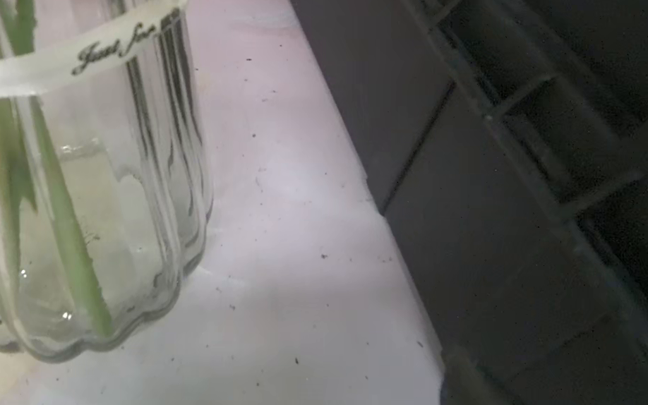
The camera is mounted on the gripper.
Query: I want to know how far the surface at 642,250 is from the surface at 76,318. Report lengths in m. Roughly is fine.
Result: ~0.13 meters
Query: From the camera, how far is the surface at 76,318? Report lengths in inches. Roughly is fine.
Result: About 5 inches.
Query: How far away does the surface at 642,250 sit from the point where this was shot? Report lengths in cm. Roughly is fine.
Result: Approximately 11 centimeters.
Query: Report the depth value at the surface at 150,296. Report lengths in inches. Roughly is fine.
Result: About 6 inches.
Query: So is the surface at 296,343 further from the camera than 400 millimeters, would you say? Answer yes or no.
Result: no
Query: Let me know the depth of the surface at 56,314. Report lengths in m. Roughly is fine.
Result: 0.13 meters or so.
